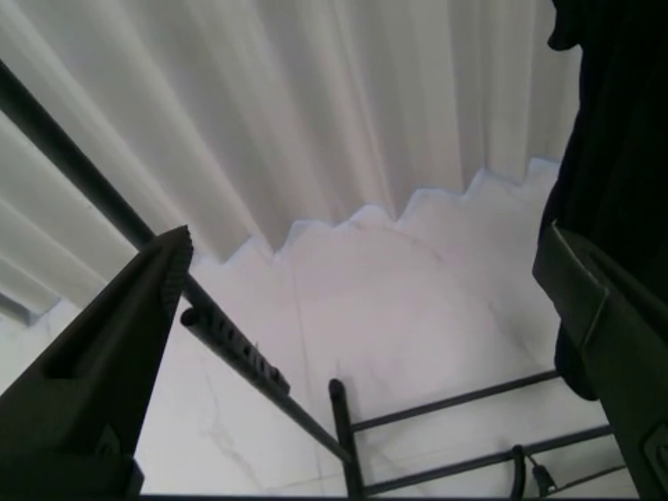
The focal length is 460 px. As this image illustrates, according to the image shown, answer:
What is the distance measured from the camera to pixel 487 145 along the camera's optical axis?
136.0 centimetres

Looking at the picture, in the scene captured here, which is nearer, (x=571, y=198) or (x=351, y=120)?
(x=571, y=198)

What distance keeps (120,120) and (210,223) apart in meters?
0.430

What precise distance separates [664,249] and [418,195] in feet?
3.422

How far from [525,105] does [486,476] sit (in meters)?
0.921

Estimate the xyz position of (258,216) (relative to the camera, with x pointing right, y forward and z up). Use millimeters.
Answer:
(-236, 1397, 105)

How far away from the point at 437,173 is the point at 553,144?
36.2cm

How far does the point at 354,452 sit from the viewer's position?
1.041m

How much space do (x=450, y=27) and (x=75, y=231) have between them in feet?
3.835

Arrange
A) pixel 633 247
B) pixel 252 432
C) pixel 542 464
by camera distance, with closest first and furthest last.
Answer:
1. pixel 633 247
2. pixel 542 464
3. pixel 252 432

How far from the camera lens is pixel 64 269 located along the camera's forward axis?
142.8 centimetres

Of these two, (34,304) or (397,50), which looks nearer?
(397,50)

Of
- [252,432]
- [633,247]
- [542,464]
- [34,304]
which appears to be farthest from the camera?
[34,304]

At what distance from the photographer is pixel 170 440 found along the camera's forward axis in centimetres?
118.5

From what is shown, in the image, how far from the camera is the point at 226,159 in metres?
1.232

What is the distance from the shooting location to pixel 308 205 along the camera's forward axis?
147.0 centimetres

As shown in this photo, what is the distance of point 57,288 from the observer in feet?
4.784

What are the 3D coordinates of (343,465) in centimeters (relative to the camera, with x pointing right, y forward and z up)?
(2.0, 101.9, -49.1)

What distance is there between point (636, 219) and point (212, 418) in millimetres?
1084

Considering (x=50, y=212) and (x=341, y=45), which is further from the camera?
(x=50, y=212)

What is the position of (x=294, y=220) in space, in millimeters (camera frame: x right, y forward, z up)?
(-134, 1520, 100)

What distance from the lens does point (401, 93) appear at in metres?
1.181

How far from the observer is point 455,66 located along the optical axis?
109.4 cm
